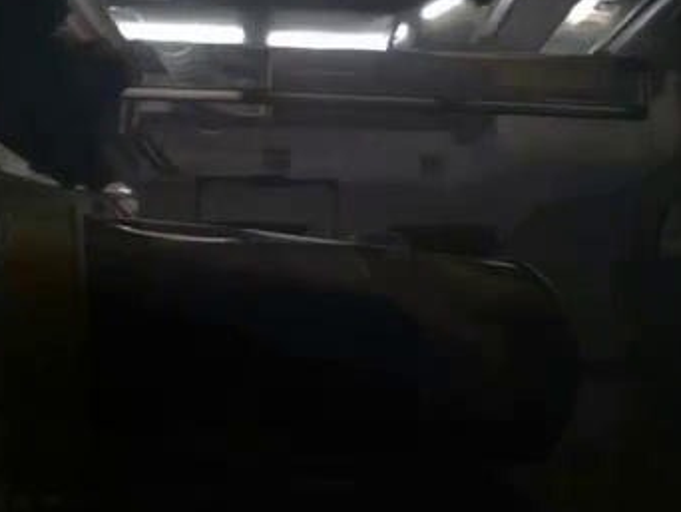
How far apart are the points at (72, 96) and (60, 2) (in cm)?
5.3
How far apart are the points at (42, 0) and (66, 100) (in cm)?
5.0
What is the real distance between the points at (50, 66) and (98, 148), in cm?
5.5
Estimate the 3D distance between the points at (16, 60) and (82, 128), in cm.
4.5
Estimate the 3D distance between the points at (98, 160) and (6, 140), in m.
0.041
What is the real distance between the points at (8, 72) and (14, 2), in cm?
5.2
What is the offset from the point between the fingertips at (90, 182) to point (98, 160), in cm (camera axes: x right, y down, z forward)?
0.1, -1.2, 0.7
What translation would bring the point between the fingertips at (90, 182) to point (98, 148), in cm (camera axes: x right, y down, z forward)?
0.0, -1.8, 1.0
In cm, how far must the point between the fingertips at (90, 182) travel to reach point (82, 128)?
3.1
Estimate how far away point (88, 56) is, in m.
0.330
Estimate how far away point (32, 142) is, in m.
0.293
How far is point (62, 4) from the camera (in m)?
0.334
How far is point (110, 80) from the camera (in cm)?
39.8
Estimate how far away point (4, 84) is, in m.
0.292
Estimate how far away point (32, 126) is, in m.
0.291
